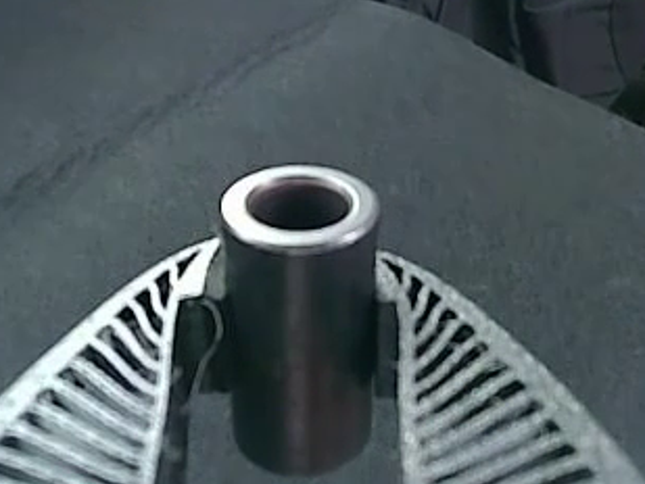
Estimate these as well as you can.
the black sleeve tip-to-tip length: 4.1 centimeters
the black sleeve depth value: 11.8 centimeters
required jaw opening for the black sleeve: 2.0 centimeters
